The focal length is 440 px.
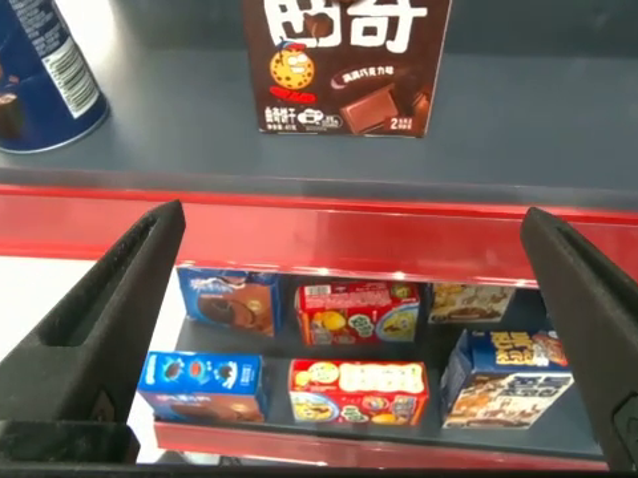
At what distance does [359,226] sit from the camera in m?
0.211

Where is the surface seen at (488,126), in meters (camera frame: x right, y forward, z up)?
(0.092, 0.237, 0.061)

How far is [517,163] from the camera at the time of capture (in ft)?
0.707

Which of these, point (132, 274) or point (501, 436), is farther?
point (501, 436)

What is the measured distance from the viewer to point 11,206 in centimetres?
22.4

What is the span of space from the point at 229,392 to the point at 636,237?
395mm

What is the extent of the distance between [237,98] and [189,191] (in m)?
0.076

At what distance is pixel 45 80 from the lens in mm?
216

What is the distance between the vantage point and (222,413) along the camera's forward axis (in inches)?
19.44

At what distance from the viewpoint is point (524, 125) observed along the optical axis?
0.778 feet

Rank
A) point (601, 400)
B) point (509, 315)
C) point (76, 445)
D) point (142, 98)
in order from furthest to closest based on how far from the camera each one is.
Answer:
1. point (509, 315)
2. point (142, 98)
3. point (601, 400)
4. point (76, 445)

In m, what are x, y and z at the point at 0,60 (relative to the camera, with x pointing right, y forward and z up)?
(-0.148, 0.200, 0.083)

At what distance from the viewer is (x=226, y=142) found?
23.5 centimetres

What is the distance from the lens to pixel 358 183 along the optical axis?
210 mm

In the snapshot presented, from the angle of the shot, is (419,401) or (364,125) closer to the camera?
(364,125)

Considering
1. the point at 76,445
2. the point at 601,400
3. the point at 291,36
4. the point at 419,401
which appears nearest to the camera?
the point at 76,445

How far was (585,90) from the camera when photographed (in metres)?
0.258

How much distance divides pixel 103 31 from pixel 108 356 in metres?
0.334

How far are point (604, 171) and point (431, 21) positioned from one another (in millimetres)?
111

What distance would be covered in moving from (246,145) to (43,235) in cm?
11.9

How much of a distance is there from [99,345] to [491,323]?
581 millimetres

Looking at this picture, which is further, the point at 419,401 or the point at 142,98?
the point at 419,401

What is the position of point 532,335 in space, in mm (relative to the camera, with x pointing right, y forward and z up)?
(209, 423, -94)
